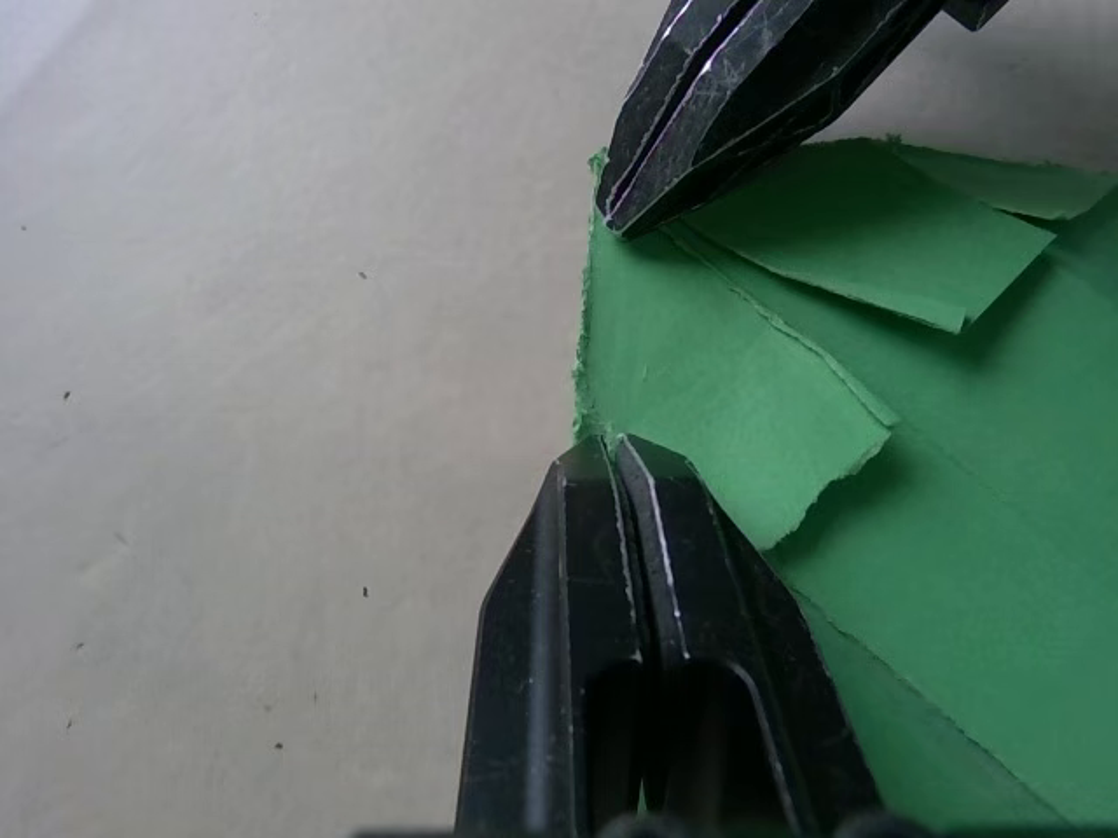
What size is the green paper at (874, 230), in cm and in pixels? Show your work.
Actual size ~ 4.5 cm
Edges: (758, 172), (1000, 293)
Size in pixels = sqrt((1000 - 758)**2 + (293 - 172)**2) = 271 px
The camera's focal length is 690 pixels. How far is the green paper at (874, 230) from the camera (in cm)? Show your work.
Distance from the camera = focal length * actual size / size in pixels = 690 * 4.5 / 271 = 11.5 cm
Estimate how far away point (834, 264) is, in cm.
11.4
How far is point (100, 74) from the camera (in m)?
0.136
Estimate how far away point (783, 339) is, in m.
0.108
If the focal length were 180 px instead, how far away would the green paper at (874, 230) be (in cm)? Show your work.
Distance from the camera = focal length * actual size / size in pixels = 180 * 4.5 / 271 = 3.0 cm
